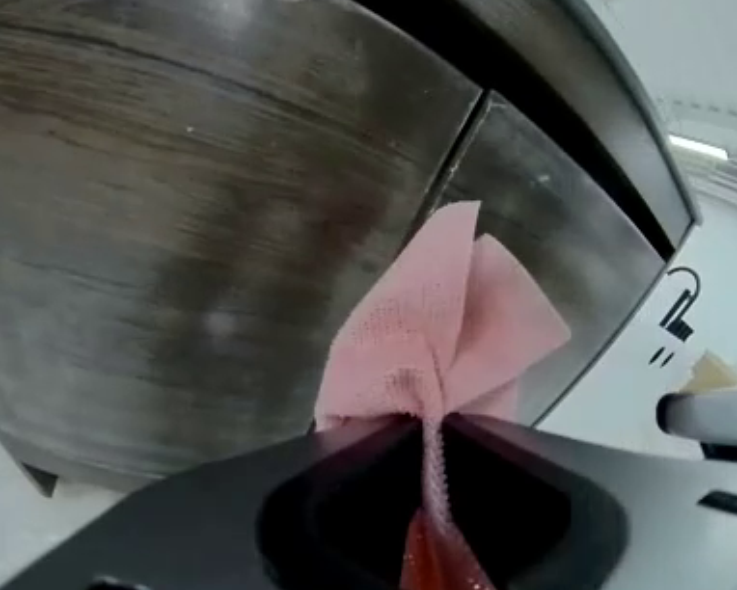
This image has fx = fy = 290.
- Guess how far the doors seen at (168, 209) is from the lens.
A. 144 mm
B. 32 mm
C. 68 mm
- A. 144 mm
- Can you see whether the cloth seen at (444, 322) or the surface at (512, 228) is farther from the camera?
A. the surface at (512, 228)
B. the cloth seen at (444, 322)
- A. the surface at (512, 228)
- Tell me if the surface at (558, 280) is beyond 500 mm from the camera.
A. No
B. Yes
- A. No
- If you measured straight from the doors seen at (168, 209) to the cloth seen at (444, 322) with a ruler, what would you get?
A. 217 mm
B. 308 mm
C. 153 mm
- C. 153 mm
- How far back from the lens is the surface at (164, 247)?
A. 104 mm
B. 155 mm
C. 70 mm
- B. 155 mm
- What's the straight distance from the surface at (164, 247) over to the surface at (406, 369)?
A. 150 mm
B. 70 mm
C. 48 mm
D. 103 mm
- A. 150 mm
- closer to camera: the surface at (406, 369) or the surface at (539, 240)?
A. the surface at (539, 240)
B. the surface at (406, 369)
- B. the surface at (406, 369)
